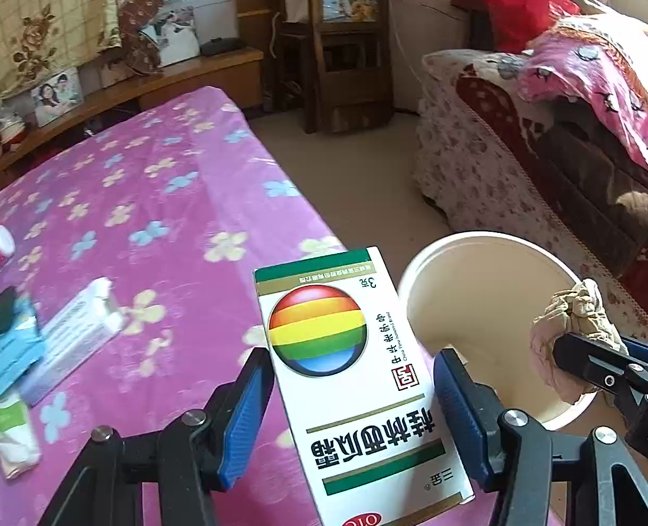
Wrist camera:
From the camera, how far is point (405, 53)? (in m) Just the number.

1.264

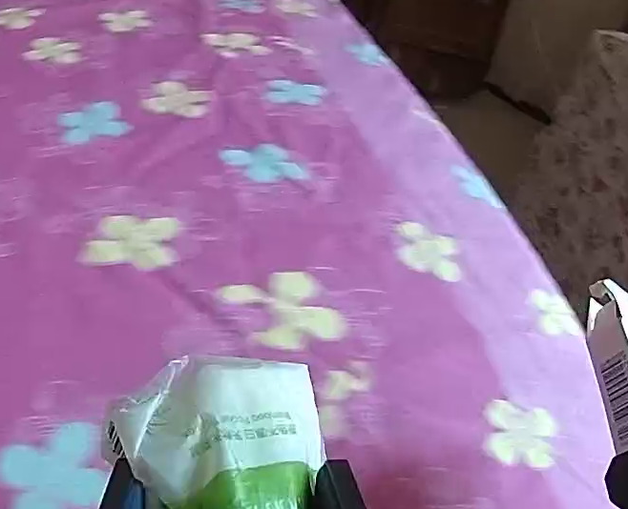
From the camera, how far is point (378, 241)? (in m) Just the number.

0.292

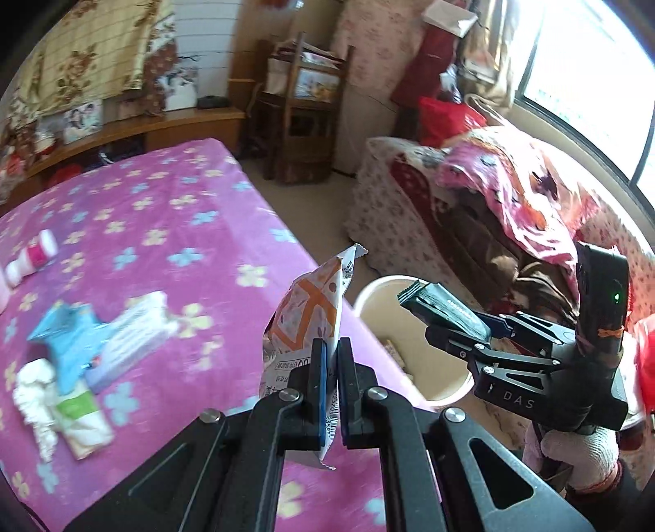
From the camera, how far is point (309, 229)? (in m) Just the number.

1.132

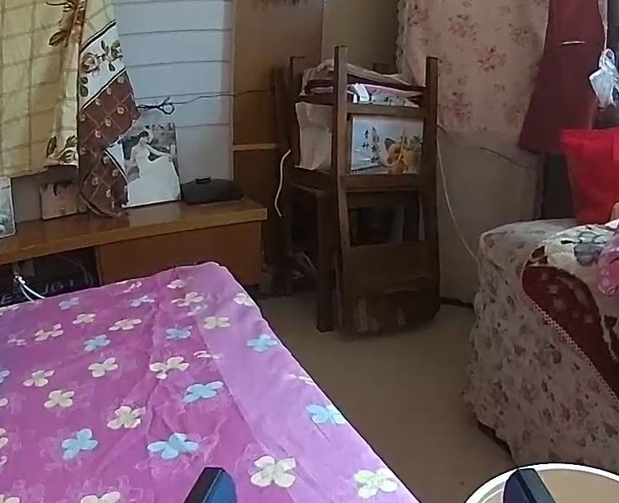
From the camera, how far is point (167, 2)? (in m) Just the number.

1.580

